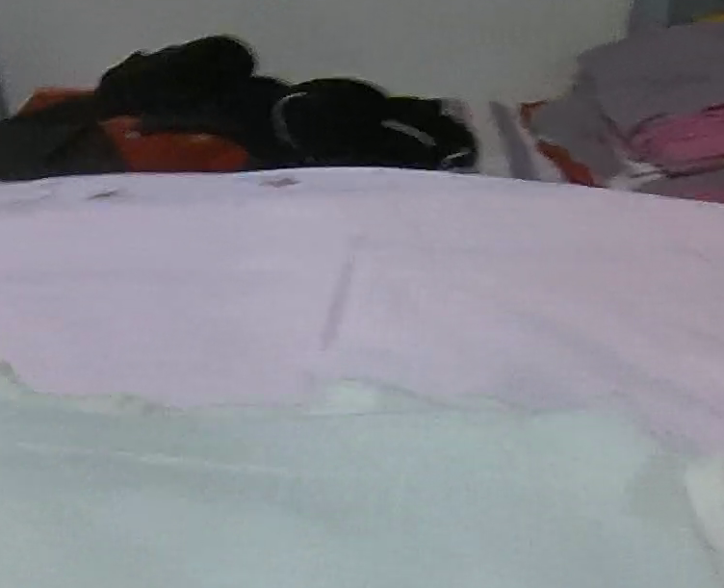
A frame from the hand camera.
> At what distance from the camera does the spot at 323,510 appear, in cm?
19 cm
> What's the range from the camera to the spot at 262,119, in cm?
121 cm
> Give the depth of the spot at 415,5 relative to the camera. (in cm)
176 cm
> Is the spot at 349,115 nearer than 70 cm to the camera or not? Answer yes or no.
no
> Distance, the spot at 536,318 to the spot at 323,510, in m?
0.14 m
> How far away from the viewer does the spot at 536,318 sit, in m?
0.30 m
